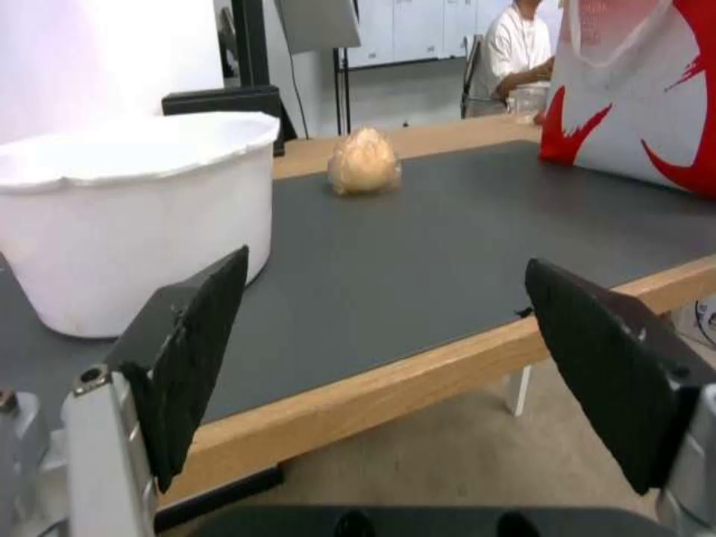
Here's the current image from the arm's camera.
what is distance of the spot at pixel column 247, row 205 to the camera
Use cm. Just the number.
28.8
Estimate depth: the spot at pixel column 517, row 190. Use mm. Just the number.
488
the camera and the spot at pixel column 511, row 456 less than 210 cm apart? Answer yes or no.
Yes
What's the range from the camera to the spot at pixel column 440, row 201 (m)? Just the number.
0.466
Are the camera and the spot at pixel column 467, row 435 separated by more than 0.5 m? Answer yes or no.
Yes
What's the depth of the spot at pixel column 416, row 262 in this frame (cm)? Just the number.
34.7
